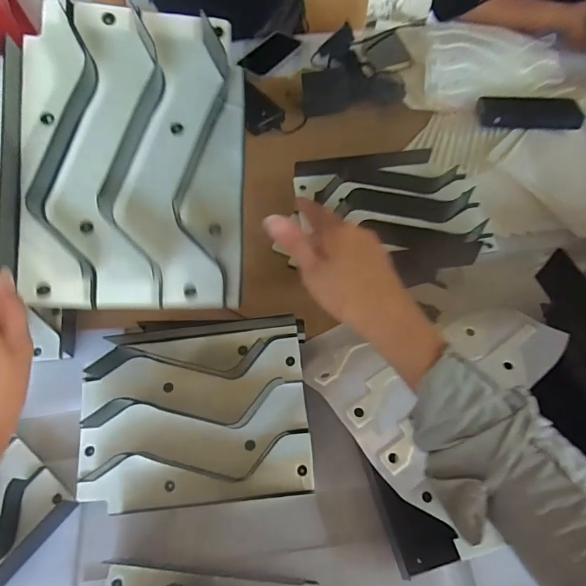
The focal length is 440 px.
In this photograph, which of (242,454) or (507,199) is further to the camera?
(507,199)

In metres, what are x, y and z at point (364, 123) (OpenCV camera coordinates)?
(0.130, -0.305, 0.795)

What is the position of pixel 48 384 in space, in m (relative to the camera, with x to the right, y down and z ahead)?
(-0.310, 0.116, 0.558)

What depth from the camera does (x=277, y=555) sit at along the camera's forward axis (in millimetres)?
488

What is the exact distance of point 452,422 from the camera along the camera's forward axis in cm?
26.9

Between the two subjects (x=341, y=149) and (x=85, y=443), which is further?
(x=341, y=149)

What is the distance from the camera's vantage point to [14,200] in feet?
1.16

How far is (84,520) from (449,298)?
0.54 m

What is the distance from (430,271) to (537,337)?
6.26 inches

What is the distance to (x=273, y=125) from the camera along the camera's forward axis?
2.583 ft

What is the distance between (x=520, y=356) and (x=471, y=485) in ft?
0.97

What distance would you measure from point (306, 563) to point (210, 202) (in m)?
0.40

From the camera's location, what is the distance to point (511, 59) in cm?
82.1

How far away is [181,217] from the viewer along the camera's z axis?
1.276 ft

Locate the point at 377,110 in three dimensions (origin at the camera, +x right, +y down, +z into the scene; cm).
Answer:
(15.4, -33.3, 80.3)

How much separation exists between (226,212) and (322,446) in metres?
0.30

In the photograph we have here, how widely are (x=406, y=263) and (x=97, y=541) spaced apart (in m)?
0.51

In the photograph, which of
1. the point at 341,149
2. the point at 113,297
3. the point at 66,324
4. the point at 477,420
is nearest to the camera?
the point at 477,420

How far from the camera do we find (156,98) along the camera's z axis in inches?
15.21

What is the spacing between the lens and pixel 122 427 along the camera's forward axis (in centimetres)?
49.7

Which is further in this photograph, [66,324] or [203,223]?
[66,324]

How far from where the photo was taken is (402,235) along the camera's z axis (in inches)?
24.13

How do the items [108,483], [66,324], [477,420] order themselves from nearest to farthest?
[477,420] → [108,483] → [66,324]
